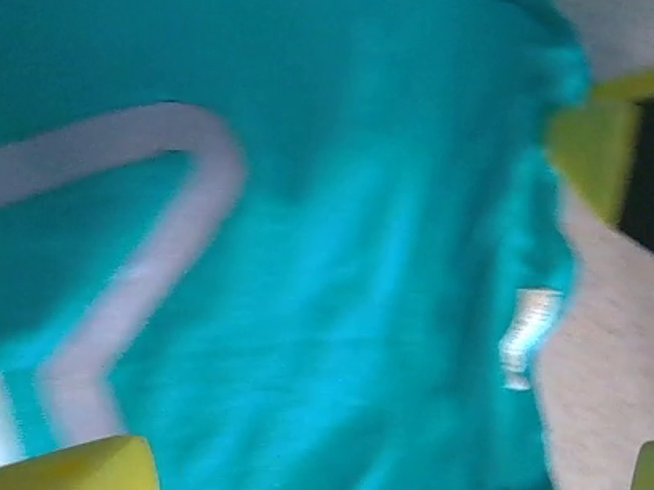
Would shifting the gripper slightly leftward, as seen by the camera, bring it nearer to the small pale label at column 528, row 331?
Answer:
no
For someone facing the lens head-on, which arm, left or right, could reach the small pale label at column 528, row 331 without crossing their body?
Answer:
left
